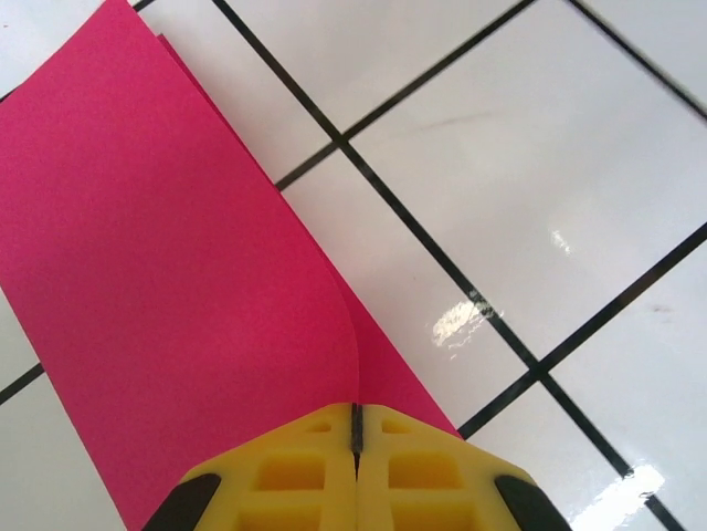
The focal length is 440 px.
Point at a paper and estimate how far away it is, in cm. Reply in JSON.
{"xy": [190, 323], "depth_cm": 13.7}
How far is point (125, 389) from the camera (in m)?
0.14
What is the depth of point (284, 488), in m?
0.07
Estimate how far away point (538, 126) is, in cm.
14.9
